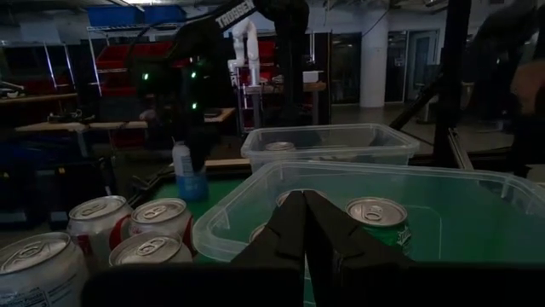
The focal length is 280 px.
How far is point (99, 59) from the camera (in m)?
3.396
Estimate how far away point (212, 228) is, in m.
0.209
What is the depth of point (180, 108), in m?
0.524
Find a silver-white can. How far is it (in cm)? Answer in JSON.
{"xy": [163, 216], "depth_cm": 28.0}
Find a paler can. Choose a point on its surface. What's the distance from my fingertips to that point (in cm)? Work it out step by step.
Where the fingertips would meet: pixel (300, 204), depth ≈ 11.0 cm
Paler can: pixel (152, 247), depth ≈ 22.8 cm
Ahead = object depth - fingertip depth = 22.8 - 11.0 = 11.8 cm
Right of the fingertips ≈ -11.2 cm
Down from the fingertips ≈ 5.7 cm
Distance = √(ahead² + right² + down²) = √(11.8² + (-11.2)² + 5.7²) = 17.2 cm
